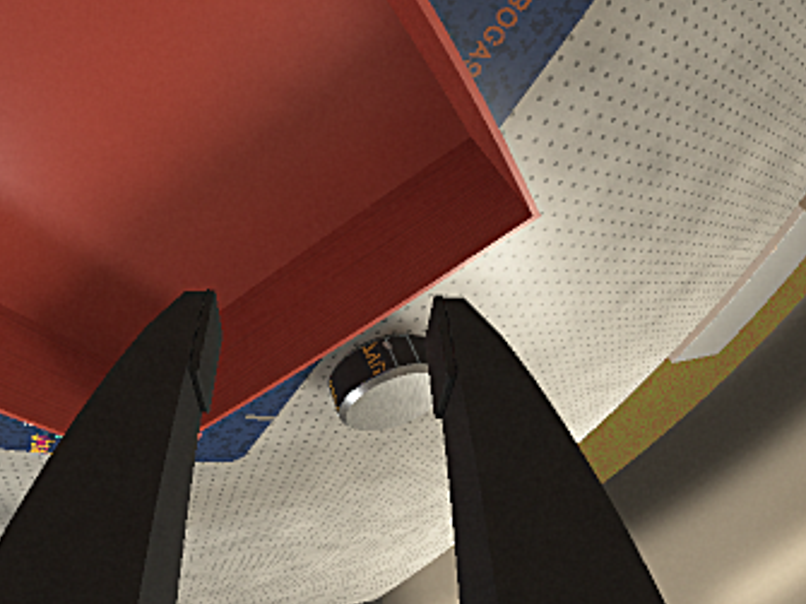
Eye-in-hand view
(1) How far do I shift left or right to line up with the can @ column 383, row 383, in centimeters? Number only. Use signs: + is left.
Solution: -3.4
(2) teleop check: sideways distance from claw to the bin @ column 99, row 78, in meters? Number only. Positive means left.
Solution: 0.091
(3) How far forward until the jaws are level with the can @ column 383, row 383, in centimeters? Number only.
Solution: 14.0
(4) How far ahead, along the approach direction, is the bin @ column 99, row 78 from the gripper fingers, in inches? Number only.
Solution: 4.7
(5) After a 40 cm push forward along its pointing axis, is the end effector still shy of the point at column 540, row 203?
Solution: No
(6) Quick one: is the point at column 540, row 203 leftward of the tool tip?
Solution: No
